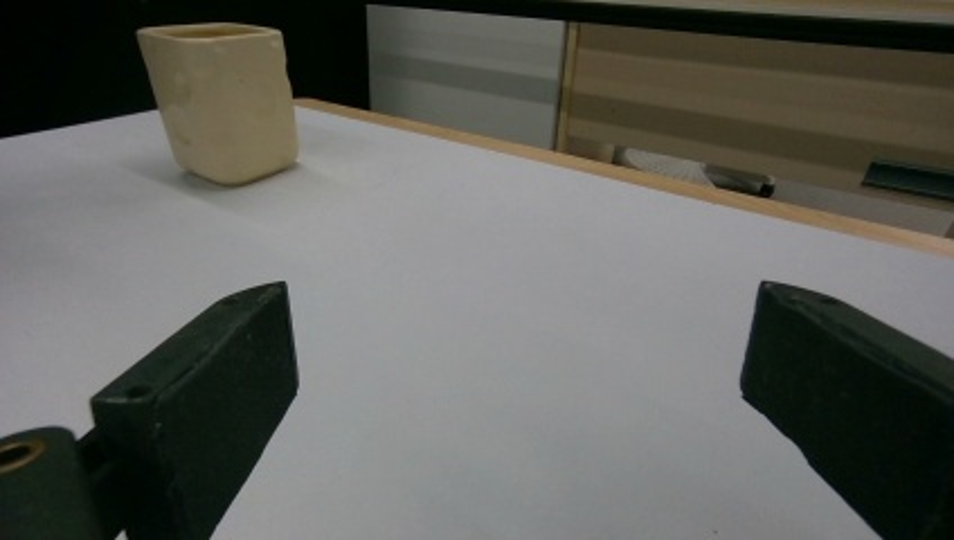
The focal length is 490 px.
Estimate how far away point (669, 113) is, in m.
1.372
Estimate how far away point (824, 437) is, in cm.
7.6
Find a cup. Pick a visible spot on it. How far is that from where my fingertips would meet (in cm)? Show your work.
Where the fingertips would meet: at (514, 298), depth: about 11.2 cm
Cup: at (221, 102), depth: about 35.5 cm
Ahead = object depth - fingertip depth = 35.5 - 11.2 = 24.3 cm
Right of the fingertips: about -19.5 cm
Down from the fingertips: about -12.9 cm
Total distance = sqrt(ahead^2 + right^2 + down^2) = sqrt(24.3^2 + (-19.5)^2 + (-12.9)^2) = 33.7 cm
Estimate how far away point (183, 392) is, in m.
0.062
